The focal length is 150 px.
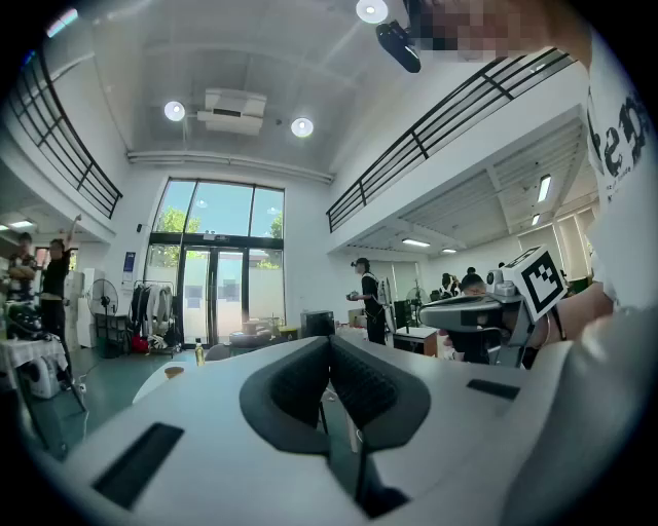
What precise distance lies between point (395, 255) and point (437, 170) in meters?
5.313

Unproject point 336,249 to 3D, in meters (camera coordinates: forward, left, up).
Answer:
(5.270, -0.253, 0.410)

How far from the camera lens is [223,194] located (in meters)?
4.617

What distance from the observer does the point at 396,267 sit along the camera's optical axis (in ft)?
23.656

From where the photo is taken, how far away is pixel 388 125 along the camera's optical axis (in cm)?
331.1

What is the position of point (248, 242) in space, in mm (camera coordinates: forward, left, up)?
(4618, 2578, 580)

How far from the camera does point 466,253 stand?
21.235 ft

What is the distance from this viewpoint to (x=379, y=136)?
3.621 m

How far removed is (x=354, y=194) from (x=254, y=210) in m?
3.431

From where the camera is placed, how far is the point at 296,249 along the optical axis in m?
5.169

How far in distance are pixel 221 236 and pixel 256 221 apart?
1269mm

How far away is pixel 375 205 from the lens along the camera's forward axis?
356.4 cm

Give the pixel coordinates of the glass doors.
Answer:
[215,293]

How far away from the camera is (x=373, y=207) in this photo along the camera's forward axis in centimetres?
363.3

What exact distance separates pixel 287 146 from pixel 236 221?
3.454 m

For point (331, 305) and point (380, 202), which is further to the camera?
point (331, 305)

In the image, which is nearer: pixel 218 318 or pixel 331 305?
pixel 218 318
